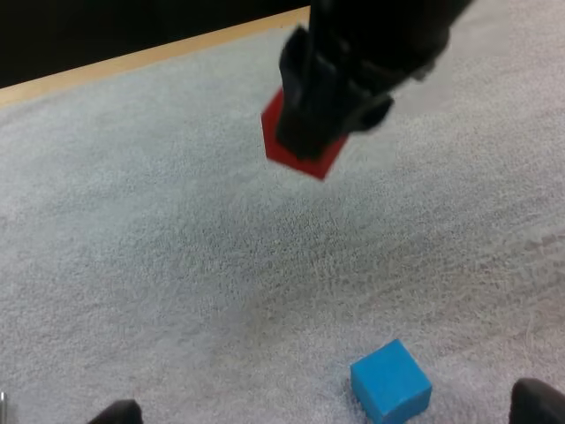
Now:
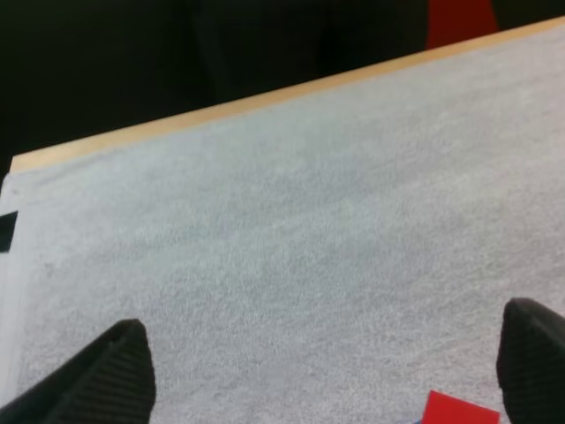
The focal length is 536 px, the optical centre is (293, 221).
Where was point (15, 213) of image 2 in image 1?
out of view
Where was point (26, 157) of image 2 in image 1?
out of view
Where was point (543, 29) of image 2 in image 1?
out of view
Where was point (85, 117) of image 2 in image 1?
out of view
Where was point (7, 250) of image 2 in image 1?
out of view
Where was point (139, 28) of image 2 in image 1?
out of view
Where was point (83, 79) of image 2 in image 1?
out of view
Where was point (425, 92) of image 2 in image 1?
out of view
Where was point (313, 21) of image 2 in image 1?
out of view
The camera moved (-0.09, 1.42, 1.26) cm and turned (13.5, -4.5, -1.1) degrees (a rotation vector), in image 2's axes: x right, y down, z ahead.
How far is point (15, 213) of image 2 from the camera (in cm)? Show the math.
In image 1: out of view, so can't triangulate
Depth by eye ~ 60.9 cm
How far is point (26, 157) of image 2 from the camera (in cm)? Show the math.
In image 1: out of view, so can't triangulate
Depth by eye ~ 69.8 cm
